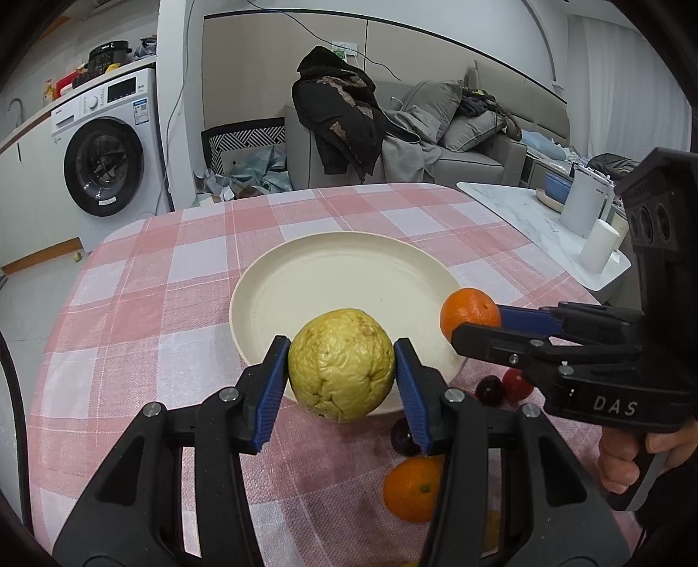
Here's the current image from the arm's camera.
pixel (165, 221) depth (from camera) (centimetres) ... 40.7
pixel (405, 455) distance from viewpoint (centimetres) ... 15.4
distance to pixel (352, 187) minus distance to pixel (227, 344) (centimetres) ... 31.1
